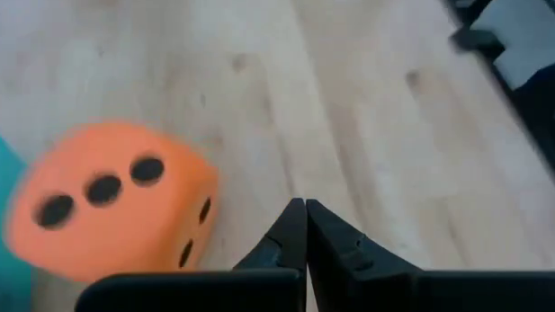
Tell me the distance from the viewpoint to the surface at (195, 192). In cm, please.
14.0 cm.
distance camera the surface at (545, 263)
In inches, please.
8.0 in from the camera.
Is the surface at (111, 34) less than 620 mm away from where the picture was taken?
yes
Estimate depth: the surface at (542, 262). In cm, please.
Looks like 20.3 cm.
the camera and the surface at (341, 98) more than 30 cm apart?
no
